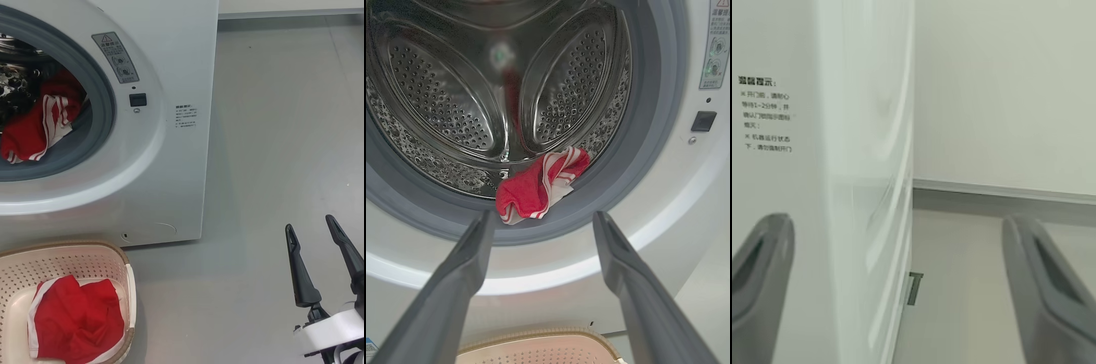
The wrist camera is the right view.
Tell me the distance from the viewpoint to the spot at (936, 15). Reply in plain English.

Maybe 86.2 centimetres.

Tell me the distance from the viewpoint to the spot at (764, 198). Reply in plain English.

Maybe 32.3 centimetres.

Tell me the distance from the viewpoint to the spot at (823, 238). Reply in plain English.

Maybe 33.4 centimetres.

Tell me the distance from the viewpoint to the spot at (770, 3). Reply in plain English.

Maybe 26.6 centimetres.

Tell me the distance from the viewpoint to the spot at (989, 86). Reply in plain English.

Maybe 91.5 centimetres.

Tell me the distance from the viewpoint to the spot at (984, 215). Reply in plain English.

Maybe 105.6 centimetres.

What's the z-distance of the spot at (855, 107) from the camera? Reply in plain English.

Close to 35.7 centimetres.

